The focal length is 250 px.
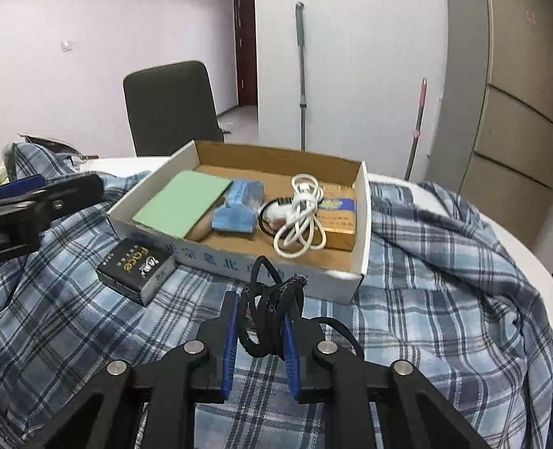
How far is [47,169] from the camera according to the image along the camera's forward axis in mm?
240

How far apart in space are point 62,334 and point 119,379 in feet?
0.556

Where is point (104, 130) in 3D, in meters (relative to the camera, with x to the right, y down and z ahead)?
(-1.347, -0.773, 1.583)

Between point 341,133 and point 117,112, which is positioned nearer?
point 341,133

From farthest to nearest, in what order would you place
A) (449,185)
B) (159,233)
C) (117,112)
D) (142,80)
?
(117,112)
(449,185)
(142,80)
(159,233)

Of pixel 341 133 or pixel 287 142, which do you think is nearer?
pixel 341 133

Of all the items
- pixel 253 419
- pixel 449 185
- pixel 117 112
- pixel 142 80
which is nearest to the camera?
pixel 253 419

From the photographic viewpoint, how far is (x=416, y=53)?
87.1 cm

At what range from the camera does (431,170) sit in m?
1.113

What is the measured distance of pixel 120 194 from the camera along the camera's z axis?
280mm

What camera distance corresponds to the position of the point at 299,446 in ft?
0.354

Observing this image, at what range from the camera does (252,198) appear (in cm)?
26.6

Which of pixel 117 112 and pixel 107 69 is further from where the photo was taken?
pixel 117 112

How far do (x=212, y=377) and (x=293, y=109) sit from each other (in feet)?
4.420

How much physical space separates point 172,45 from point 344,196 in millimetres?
2797

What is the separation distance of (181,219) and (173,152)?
933 mm

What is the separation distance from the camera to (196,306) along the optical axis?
0.186 metres

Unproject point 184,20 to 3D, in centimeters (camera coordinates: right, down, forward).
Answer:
(-96.6, -231.4, 201.9)

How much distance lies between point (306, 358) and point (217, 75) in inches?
148.27

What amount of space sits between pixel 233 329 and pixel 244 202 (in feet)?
0.545

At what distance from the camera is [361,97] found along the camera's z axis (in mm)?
1104

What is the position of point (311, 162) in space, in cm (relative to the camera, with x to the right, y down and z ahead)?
(4.6, -8.1, 32.1)

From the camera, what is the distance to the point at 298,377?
69mm
